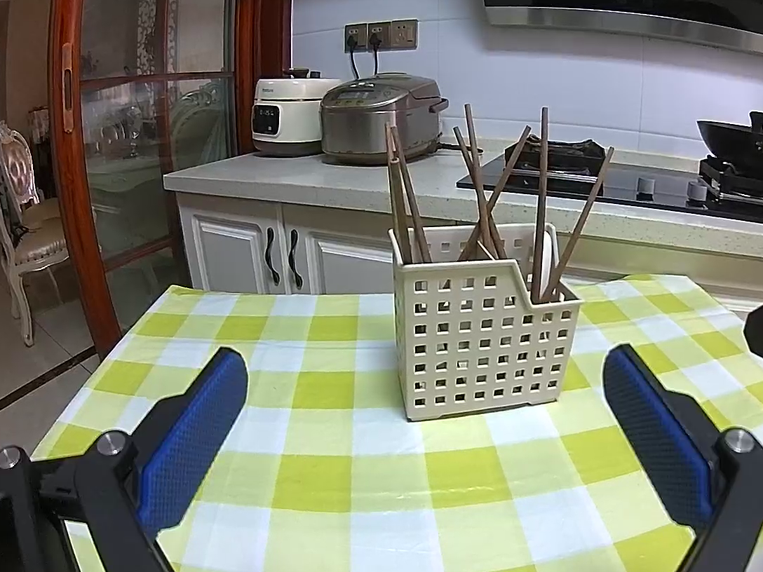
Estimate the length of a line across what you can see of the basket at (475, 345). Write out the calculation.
Physical size ≈ 14.3 cm
Edges: (482, 247), (496, 409)
Size in the image = √((496 - 482)² + (409 - 247)²) = 163 px
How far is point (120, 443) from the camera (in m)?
0.06
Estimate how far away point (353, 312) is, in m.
0.53
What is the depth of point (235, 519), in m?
0.23
